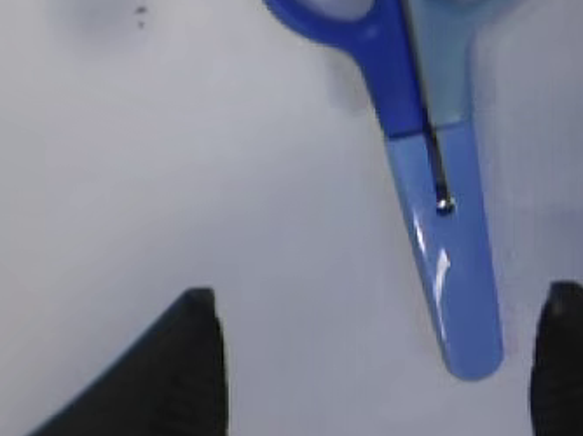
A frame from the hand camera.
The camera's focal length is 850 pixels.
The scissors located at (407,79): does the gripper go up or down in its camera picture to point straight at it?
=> To point straight at the scissors located at (407,79), the robot's hand shifts in its camera picture up.
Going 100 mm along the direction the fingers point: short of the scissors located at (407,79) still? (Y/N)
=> N
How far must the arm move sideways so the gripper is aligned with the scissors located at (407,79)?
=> Laterally, the scissors located at (407,79) lies away from the gripper tips by 7 mm to the right.
